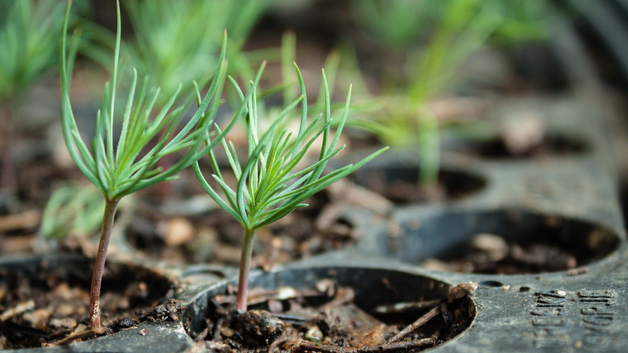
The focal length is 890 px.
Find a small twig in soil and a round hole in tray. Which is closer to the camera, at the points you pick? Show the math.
Small twig in soil: pixel (368, 349), depth ≈ 14.4 cm
Round hole in tray: pixel (363, 291), depth ≈ 17.1 cm
Comparison: 14.4 < 17.1
Closer: small twig in soil
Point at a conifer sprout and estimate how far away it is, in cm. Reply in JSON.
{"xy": [276, 171], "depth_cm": 14.3}
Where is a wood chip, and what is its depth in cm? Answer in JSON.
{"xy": [416, 324], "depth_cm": 15.1}
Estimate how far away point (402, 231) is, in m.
0.207
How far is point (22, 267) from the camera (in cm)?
17.5
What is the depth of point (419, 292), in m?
0.165
